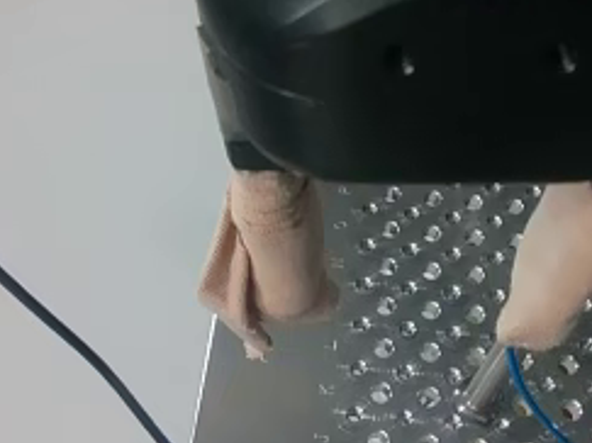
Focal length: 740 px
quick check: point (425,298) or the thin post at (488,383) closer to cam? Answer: The thin post at (488,383) is nearer.
